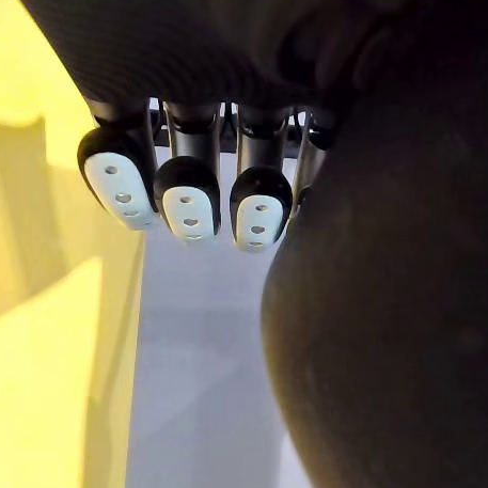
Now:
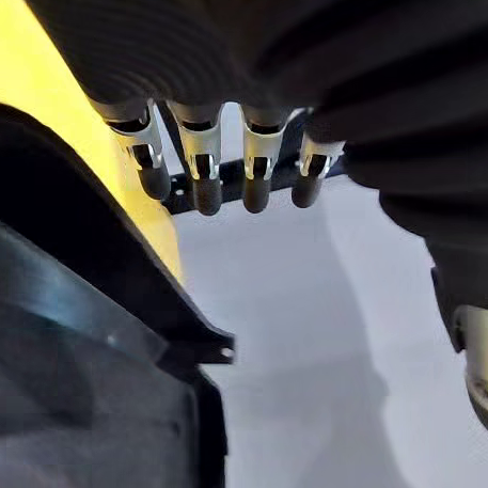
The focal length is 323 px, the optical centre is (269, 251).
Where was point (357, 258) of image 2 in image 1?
hidden
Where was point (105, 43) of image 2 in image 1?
on the gripper
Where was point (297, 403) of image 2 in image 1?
[208, 315]
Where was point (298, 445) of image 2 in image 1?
[197, 346]
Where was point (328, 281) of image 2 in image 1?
hidden
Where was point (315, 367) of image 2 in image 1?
[231, 293]
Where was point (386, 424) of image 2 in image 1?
hidden
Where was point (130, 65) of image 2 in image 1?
on the gripper
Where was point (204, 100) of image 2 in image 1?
on the gripper
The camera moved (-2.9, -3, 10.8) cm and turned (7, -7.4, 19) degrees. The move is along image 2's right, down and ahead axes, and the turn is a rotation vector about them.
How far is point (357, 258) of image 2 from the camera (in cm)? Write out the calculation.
Same point in image 1: hidden, so can't triangulate
Estimated depth ≈ 67.8 cm
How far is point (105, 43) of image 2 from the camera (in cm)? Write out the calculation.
Same point in image 1: it moves with the camera, so can't triangulate
Estimated depth ≈ 6.3 cm
